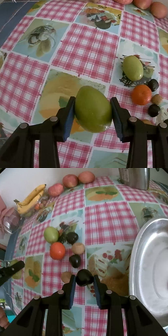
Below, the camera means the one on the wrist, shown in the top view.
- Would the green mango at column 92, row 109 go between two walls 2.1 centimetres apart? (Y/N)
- N
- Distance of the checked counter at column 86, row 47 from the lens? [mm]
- about 218 millimetres
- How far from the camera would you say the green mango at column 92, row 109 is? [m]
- about 0.088 metres
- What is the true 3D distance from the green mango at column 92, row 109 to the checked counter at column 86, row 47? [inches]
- about 6.1 inches
